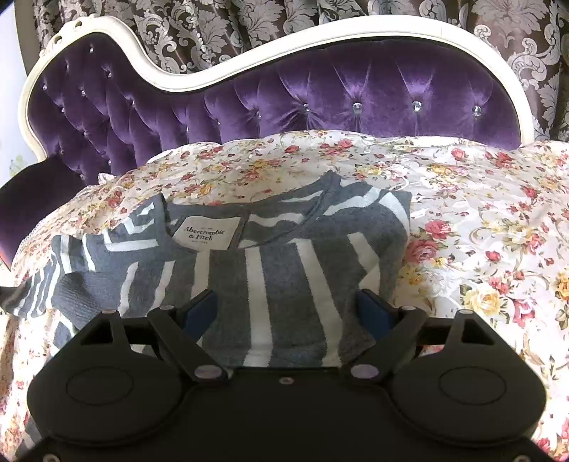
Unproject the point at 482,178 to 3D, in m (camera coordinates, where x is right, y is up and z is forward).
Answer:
(0.228, 0.064, 0.247)

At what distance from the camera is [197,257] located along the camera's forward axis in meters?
0.213

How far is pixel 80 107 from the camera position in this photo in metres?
0.516

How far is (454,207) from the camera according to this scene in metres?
0.223

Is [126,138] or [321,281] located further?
[126,138]

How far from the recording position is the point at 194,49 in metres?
0.500

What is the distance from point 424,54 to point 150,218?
1.492 feet

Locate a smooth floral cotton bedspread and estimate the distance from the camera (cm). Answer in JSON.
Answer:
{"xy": [480, 230], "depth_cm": 19.1}

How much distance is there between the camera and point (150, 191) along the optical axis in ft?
1.338

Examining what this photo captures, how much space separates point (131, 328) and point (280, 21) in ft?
1.737

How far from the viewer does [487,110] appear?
296mm

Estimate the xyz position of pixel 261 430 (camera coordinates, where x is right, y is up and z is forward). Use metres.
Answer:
(-0.005, -0.037, 0.040)

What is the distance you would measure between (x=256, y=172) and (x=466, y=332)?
0.328m

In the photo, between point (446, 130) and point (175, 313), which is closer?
point (175, 313)

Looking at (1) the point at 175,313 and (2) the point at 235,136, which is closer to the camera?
(1) the point at 175,313

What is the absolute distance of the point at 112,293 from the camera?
0.656 ft

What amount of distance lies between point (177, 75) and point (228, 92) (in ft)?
0.600

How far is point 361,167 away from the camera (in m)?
0.319

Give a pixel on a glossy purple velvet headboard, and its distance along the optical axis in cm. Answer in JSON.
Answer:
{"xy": [320, 92], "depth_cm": 38.8}
